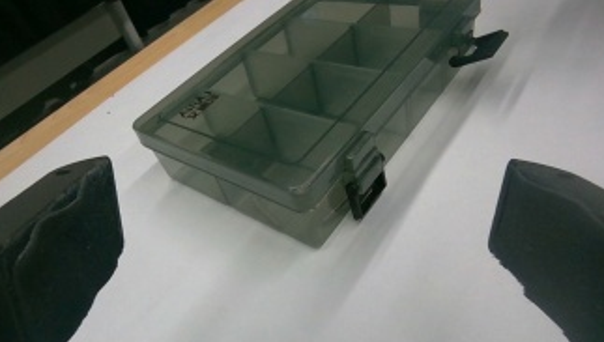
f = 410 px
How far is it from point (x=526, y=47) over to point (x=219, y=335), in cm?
27.5 centimeters

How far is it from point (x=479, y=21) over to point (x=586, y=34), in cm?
7.4 centimeters

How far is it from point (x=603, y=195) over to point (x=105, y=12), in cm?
197.3 centimeters

